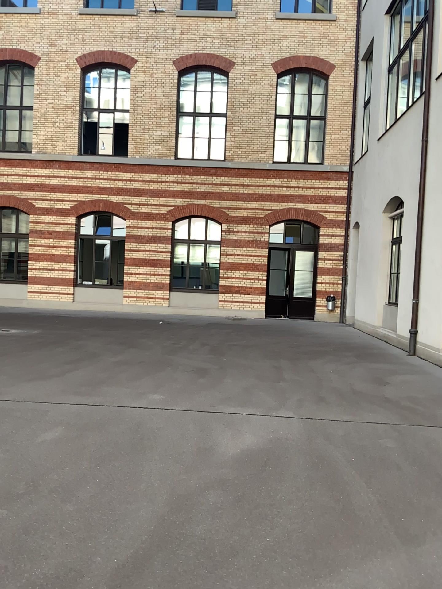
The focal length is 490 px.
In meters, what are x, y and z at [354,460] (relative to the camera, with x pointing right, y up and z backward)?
(1.01, -1.27, -3.73)

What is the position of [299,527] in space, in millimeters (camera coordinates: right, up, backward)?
(430, -1303, -2732)

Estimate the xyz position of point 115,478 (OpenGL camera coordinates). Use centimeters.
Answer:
(-70, -122, -322)

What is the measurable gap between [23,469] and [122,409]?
1.41m

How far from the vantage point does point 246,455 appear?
12.2 ft

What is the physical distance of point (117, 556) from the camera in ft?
7.86

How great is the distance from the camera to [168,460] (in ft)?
11.7

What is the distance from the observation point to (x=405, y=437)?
4324 millimetres

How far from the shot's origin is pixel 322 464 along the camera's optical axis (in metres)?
3.61

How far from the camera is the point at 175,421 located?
4426 mm

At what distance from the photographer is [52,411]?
14.7 feet

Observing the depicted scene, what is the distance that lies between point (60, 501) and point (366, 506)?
184 centimetres

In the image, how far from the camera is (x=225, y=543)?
2.55m

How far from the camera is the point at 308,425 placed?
14.8 ft
